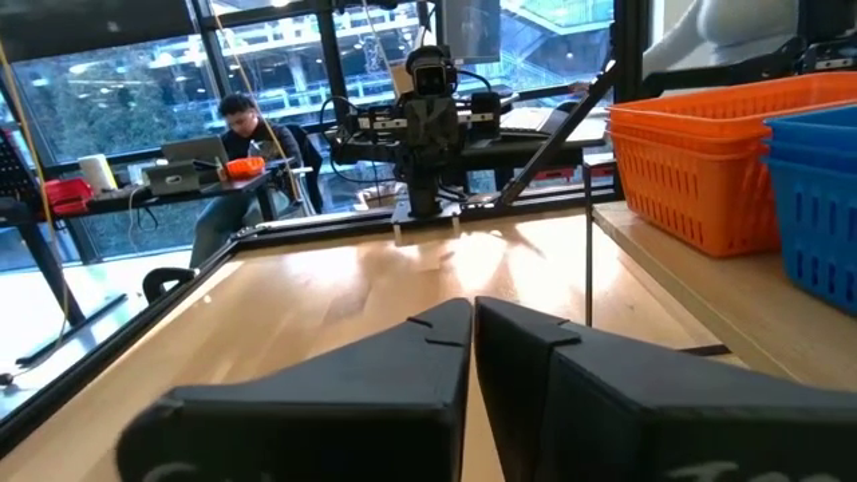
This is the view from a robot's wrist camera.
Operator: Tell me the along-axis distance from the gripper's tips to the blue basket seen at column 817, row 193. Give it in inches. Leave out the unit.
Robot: 2.5
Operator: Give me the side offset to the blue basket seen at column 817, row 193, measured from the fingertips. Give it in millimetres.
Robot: 137 right
